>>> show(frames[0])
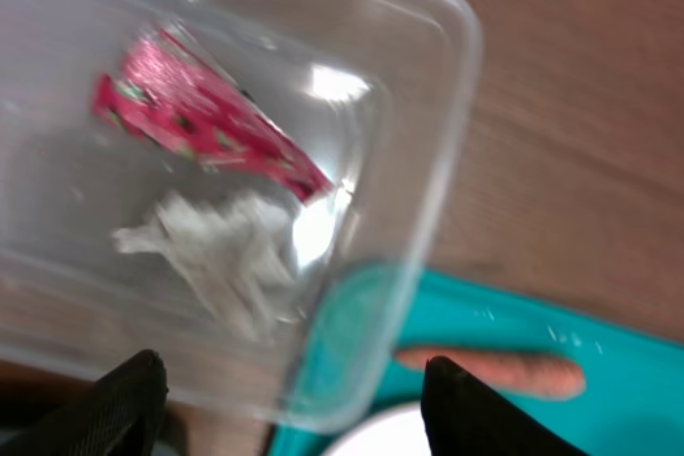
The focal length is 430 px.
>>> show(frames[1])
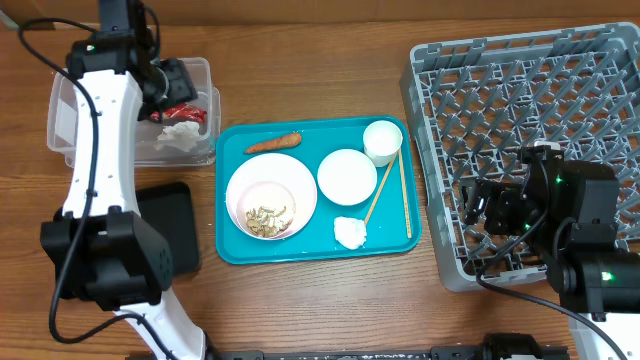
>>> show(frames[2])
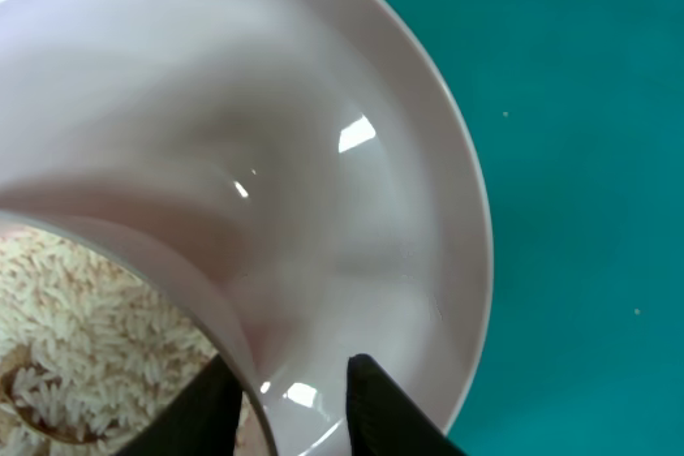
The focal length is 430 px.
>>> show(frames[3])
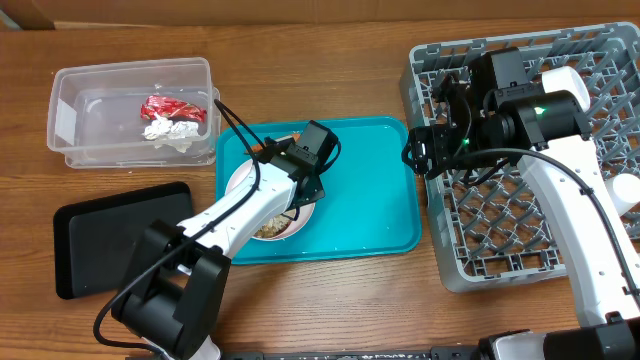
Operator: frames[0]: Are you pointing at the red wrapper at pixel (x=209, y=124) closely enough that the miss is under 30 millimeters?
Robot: nope
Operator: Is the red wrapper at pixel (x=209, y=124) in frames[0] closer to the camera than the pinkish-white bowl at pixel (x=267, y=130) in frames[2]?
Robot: nope
